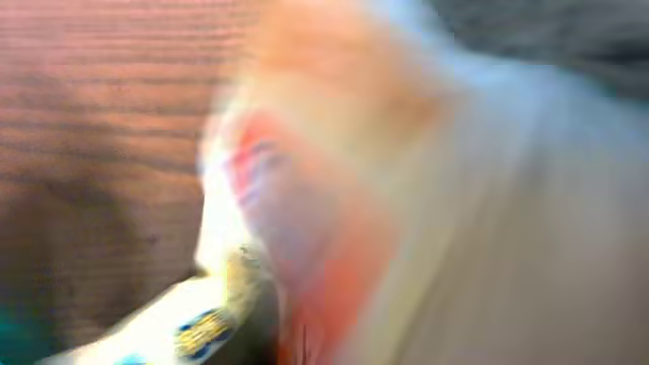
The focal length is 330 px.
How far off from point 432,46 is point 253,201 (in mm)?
121

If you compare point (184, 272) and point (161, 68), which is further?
point (161, 68)

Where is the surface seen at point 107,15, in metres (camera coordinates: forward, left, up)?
(0.171, 0.115, 0.088)

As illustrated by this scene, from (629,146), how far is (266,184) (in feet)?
0.587

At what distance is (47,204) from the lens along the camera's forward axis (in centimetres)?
14.7

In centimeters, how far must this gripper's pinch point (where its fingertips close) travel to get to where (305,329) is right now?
5.2

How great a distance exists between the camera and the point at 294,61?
0.167 m

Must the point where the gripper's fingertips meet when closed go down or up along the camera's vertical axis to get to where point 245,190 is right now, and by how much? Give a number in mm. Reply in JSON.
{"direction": "up", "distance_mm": 30}

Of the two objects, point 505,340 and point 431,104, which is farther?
point 431,104

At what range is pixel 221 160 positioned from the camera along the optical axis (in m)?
0.155

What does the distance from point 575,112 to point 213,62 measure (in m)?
0.186

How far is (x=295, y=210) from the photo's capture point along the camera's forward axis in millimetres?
149

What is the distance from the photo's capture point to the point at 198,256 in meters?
0.144

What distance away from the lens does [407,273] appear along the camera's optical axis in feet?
0.473

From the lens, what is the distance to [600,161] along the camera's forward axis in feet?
0.522

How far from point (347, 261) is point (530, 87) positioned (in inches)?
5.09

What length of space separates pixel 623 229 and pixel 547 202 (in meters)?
0.036

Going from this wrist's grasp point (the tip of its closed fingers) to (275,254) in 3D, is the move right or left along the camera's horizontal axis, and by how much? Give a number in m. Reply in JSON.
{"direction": "left", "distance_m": 0.021}

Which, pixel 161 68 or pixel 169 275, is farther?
pixel 161 68

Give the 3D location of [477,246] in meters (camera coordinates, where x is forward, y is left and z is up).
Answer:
(0.148, -0.068, -0.029)

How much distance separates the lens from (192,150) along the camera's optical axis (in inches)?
6.11

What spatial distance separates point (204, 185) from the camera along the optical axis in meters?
0.152

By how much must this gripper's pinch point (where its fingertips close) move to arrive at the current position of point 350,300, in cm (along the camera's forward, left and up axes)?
(4.6, -1.1, -1.7)

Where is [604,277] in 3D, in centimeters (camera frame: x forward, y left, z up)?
(14.5, -12.4, -4.2)
